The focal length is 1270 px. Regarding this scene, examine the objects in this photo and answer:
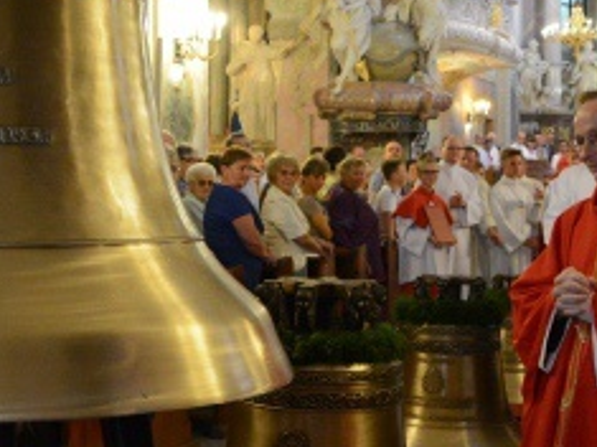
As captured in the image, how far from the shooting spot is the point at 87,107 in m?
1.86

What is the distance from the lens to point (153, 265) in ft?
5.91

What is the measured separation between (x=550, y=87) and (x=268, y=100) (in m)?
19.1

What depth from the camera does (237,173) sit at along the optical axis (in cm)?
867

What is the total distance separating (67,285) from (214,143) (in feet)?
50.0

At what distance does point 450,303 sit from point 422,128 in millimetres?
11059

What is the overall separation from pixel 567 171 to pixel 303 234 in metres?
3.42

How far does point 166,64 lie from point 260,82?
4599mm

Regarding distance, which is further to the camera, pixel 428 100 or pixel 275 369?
pixel 428 100

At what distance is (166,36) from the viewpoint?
495 inches

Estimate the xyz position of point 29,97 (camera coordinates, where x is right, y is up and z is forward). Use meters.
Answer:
(-0.38, 0.18, 1.78)

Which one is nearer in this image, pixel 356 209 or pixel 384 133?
pixel 356 209

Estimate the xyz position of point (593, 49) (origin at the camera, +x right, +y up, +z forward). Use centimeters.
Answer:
(810, 484, 3753)

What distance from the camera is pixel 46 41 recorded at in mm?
1803

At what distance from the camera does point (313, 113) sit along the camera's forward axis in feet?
57.0

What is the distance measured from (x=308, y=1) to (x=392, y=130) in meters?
2.07

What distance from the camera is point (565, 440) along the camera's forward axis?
3.85m

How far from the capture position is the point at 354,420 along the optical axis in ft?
15.0

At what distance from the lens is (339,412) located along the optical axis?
4.58m

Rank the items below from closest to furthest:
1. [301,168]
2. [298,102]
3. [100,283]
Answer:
[100,283] → [301,168] → [298,102]

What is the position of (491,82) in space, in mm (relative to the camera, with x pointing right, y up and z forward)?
(4102, 3043, 28690)

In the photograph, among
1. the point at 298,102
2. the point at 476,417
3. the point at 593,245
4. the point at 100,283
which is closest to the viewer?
the point at 100,283

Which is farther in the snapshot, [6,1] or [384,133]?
[384,133]
